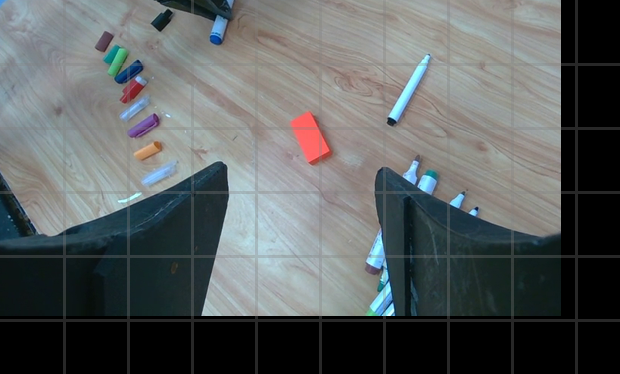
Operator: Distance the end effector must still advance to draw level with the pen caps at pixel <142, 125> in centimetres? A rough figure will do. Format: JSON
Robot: {"estimate_cm": 18}
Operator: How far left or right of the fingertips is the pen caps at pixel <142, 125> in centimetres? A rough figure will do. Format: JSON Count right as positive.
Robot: {"right_cm": -21}
